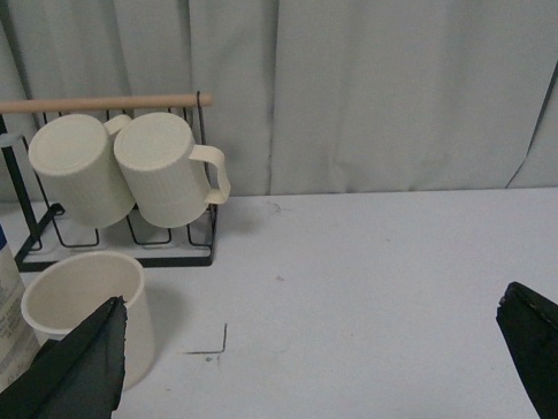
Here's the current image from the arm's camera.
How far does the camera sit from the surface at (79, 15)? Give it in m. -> 0.465 meters.
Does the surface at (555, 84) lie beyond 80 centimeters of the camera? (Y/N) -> N.
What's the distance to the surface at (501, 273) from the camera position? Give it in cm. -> 51.7 centimeters.
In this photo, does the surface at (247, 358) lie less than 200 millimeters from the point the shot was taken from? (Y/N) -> N.
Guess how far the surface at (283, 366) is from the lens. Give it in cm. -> 40.2 centimeters.
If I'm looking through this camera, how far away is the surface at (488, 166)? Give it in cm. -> 63.7 centimeters.
